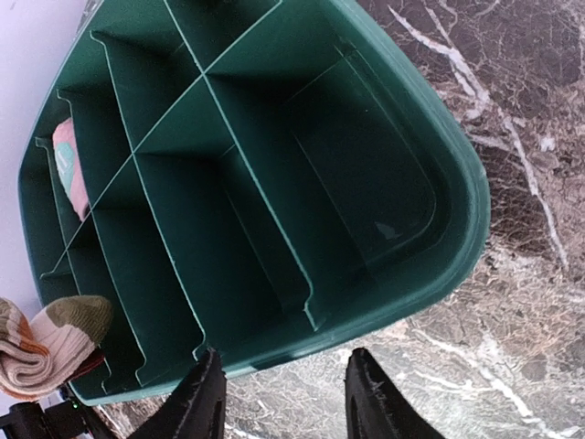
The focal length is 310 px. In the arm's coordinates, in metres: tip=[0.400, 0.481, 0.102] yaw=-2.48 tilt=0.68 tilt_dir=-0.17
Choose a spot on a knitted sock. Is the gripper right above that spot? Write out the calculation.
Knitted sock: at (69, 328)
Where the gripper would land: (356, 316)
Offset right in the image ≈ -0.115 m
Offset up in the image ≈ -0.003 m
Image right, in the arm's axes = (cos(yaw), sin(yaw)) = (cos(-2.48), sin(-2.48)) = (-0.789, -0.614)
Image up, in the arm's axes = (-sin(yaw), cos(yaw)) = (0.614, -0.789)
Move = offset right × image right + offset up × image up = -0.115 × (-0.789, -0.614) + (-0.003) × (0.614, -0.789) = (0.089, 0.073) m
Target = tip + move = (0.400, 0.481) + (0.089, 0.073) = (0.489, 0.554) m
Length of the move = √(0.089² + 0.073²) = 0.115 m
Lined up (within 0.02 m)? 0.115 ≥ 0.02, so no
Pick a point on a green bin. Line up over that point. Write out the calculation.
Green bin: at (287, 189)
Where the gripper would land: (356, 316)
Offset right in the image ≈ -0.015 m
Offset up in the image ≈ 0.065 m
Image right, in the arm's axes = (cos(yaw), sin(yaw)) = (cos(-2.48), sin(-2.48)) = (-0.789, -0.614)
Image up, in the arm's axes = (-sin(yaw), cos(yaw)) = (0.614, -0.789)
Move = offset right × image right + offset up × image up = -0.015 × (-0.789, -0.614) + 0.065 × (0.614, -0.789) = (0.052, -0.042) m
Target = tip + move = (0.400, 0.481) + (0.052, -0.042) = (0.452, 0.439) m
Length of the move = √(0.052² + (-0.042)²) = 0.067 m
Lined up to begin with (within 0.02 m)? 0.067 ≥ 0.02, so no
